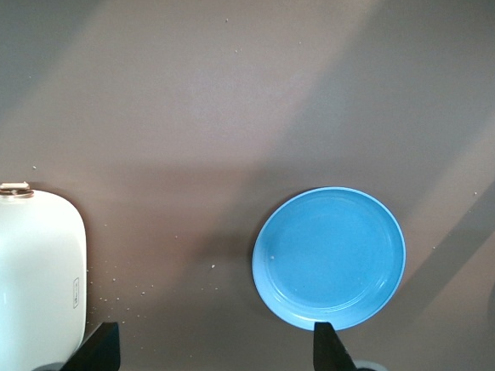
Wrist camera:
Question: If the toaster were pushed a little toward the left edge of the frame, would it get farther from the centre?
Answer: Yes.

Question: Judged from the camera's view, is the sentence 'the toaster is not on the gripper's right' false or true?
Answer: True.

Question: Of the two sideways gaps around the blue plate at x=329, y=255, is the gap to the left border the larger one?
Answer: Yes.

